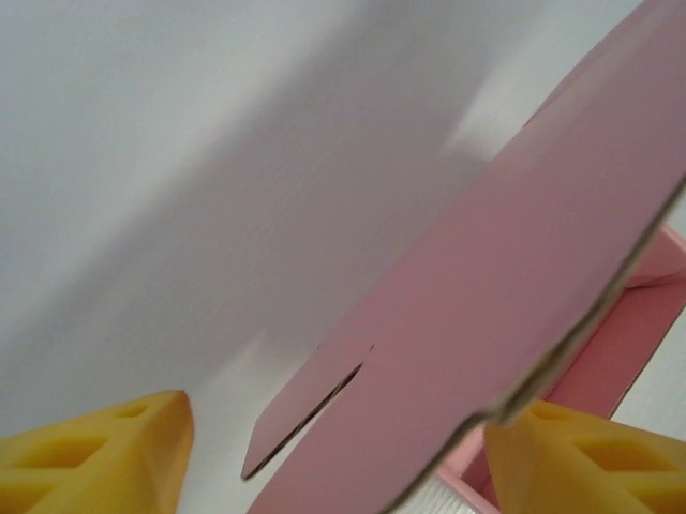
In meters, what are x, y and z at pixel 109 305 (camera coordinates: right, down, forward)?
(-0.114, 0.024, 0.208)

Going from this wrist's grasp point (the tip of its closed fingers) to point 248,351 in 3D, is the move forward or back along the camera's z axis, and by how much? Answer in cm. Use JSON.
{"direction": "forward", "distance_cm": 11.5}

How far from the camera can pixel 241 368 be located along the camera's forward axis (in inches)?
8.10

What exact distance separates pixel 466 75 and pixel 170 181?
0.19m

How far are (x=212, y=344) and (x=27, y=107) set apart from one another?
171 mm

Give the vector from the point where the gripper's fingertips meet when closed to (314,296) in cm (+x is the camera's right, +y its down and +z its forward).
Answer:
(-1.5, -1.4, 12.6)

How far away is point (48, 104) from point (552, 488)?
28.7 cm

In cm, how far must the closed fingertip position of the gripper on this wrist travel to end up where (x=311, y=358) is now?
11.3

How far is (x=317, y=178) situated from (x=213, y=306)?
3.56 inches

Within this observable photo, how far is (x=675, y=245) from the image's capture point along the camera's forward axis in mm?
197

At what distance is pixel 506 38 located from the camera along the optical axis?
11.08 inches

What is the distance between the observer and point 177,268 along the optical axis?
21.6 centimetres

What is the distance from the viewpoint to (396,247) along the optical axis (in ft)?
0.76

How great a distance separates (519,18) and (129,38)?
0.26 metres

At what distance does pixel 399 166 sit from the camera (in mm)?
246

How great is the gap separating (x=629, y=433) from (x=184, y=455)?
8.6cm

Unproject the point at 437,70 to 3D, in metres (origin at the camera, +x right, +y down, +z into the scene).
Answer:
(0.063, -0.120, 0.268)

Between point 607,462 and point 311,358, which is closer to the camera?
point 607,462

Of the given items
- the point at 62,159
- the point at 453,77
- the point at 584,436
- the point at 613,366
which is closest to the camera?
the point at 584,436

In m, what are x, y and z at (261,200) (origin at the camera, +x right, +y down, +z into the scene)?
(-0.043, -0.031, 0.231)

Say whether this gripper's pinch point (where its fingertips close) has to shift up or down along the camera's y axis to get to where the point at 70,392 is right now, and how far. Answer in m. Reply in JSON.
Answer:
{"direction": "down", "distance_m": 0.029}

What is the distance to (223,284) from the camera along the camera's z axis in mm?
216

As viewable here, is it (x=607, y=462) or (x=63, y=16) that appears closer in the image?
(x=607, y=462)

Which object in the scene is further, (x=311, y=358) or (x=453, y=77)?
(x=453, y=77)

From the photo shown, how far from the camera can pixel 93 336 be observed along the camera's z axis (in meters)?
0.20

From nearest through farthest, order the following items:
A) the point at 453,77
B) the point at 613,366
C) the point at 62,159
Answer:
the point at 613,366 < the point at 62,159 < the point at 453,77

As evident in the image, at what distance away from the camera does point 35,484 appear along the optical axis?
0.06 m
